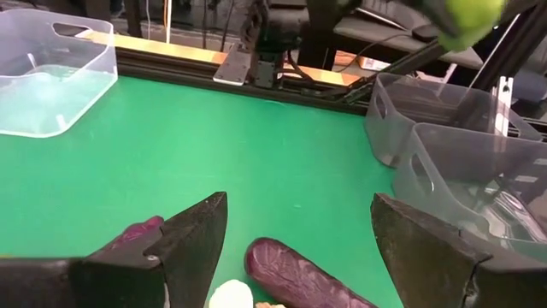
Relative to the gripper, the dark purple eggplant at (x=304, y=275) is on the right.
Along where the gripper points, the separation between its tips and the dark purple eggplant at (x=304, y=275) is 6.7 cm.
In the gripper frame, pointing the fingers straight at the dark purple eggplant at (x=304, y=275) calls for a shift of 1.1 cm to the right and 9.8 cm down.
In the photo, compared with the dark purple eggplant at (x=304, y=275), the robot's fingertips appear higher.
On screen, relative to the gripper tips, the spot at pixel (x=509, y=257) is lower.
